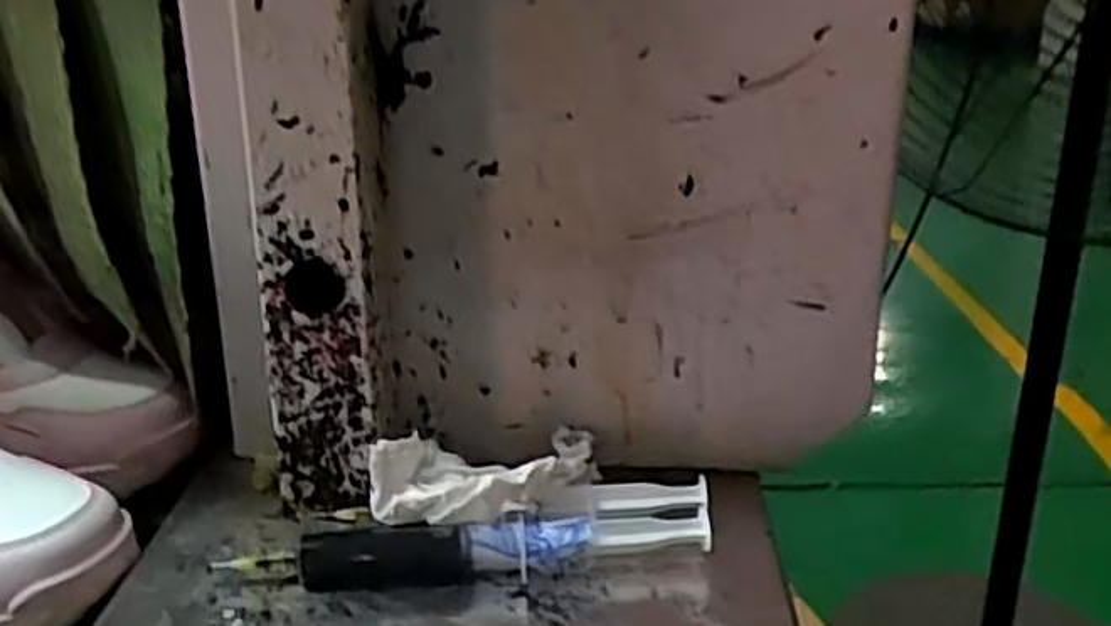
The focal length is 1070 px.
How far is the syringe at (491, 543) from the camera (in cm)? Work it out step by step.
Edges: (210, 567), (710, 516)
Physical size ≈ 18.3 cm
Size in pixels = √((710 - 210)² + (567 - 516)²) = 503 px
Depth = focal length · physical size / size in pixels = 1070 · 18.3 / 503 = 38.9 cm
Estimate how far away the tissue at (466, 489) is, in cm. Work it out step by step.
Edges: (369, 480), (598, 474)
Physical size ≈ 8.7 cm
Size in pixels = √((598 - 369)² + (480 - 474)²) = 229 px
Depth = focal length · physical size / size in pixels = 1070 · 8.7 / 229 = 40.7 cm
